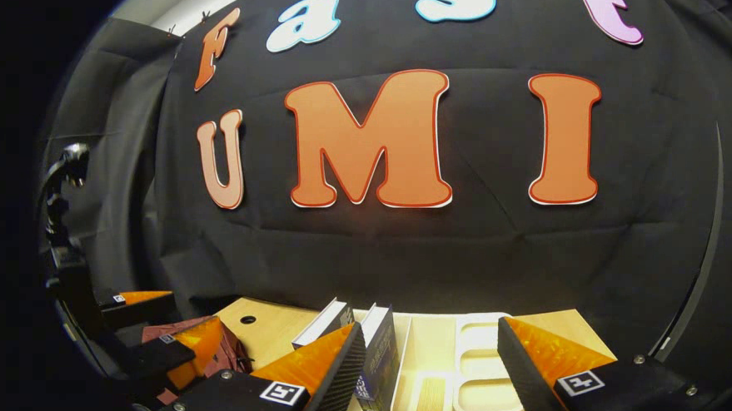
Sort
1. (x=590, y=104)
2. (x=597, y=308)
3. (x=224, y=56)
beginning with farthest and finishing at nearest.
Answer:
(x=224, y=56) → (x=597, y=308) → (x=590, y=104)

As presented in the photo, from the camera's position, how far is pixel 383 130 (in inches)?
18.74

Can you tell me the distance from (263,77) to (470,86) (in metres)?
0.482

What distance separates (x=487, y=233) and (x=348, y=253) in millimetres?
307

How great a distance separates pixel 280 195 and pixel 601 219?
28.34 inches

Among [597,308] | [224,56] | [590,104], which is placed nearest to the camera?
[590,104]

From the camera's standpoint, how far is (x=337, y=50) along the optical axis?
1.601ft

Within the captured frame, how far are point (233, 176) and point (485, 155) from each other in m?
0.599

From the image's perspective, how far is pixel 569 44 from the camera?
330 millimetres

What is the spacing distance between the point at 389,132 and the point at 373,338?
384mm

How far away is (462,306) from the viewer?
58.8cm

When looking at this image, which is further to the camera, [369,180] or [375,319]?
[369,180]

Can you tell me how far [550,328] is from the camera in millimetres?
485

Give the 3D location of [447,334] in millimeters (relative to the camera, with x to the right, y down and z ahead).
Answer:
(132, 257, 404)

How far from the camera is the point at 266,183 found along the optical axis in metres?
0.605

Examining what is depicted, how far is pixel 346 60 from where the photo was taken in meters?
0.483

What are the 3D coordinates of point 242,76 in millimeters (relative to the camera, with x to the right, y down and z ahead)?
(-349, -381, 581)

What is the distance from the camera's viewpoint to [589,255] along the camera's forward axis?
0.440 meters

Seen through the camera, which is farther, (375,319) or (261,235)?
(261,235)

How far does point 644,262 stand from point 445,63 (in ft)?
2.386

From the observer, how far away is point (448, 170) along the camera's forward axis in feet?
1.512

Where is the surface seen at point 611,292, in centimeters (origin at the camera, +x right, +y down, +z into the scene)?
(62.8, 26.9, 44.4)
